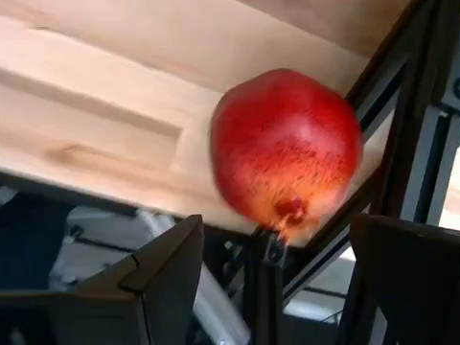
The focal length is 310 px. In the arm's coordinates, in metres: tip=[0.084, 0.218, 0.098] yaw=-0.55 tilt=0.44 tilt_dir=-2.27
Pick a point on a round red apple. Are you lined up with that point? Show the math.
Round red apple: at (286, 152)
Going straight down, the gripper lands at: (280, 157)
Gap right in the picture ≈ 0.003 m
Gap up in the picture ≈ 0.002 m
Picture right, in the arm's axes = (cos(yaw), sin(yaw)) = (cos(-0.55), sin(-0.55)) = (0.853, -0.523)
Picture up, in the arm's axes = (-sin(yaw), cos(yaw)) = (0.523, 0.853)
Move = gap right * picture right + gap up * picture up = 0.003 * (0.853, -0.523) + 0.002 * (0.523, 0.853) = (0.004, 0.000) m
Target = tip + move = (0.084, 0.218) + (0.004, 0.000) = (0.088, 0.218) m
Distance to move = sqrt(0.004^2 + 0.000^2) = 0.004 m
Lined up (within 0.02 m)? 0.004 < 0.02, so yes
